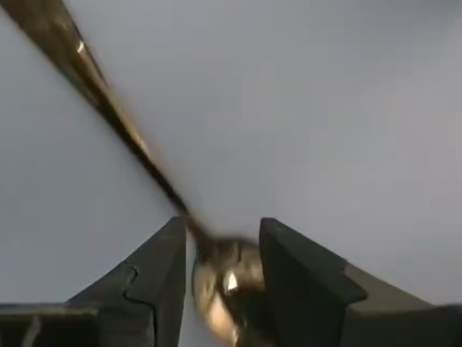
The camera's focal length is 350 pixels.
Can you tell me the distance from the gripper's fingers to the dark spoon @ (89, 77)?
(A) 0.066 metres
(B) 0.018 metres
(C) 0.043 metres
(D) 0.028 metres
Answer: (A)
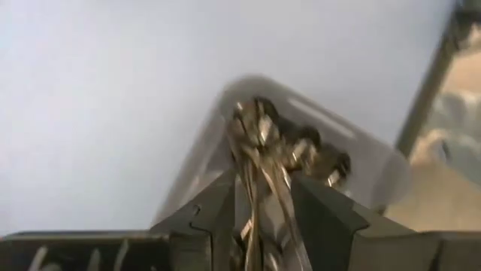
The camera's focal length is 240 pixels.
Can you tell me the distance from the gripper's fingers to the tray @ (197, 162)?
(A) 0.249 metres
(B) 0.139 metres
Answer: (B)
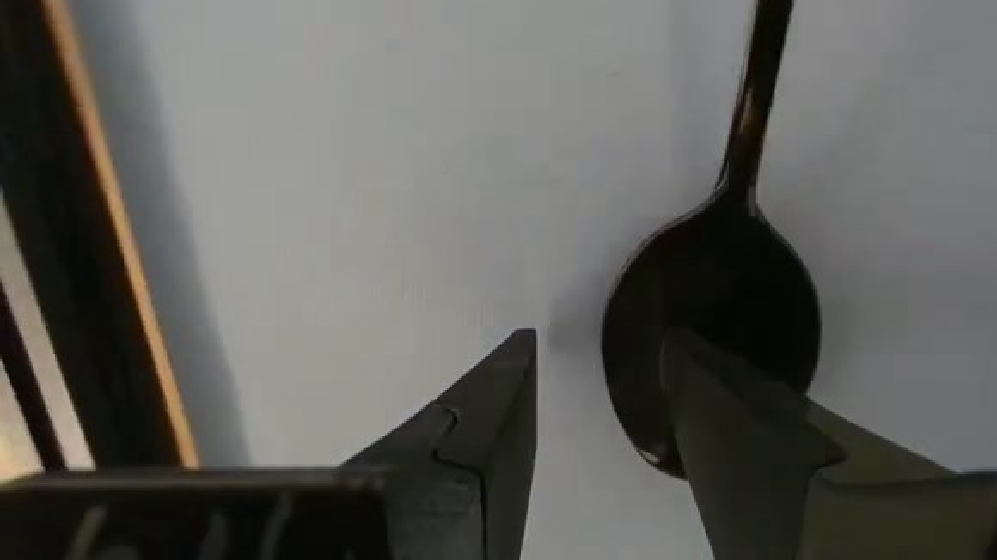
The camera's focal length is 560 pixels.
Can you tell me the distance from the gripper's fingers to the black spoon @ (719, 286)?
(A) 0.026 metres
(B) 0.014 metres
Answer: (A)
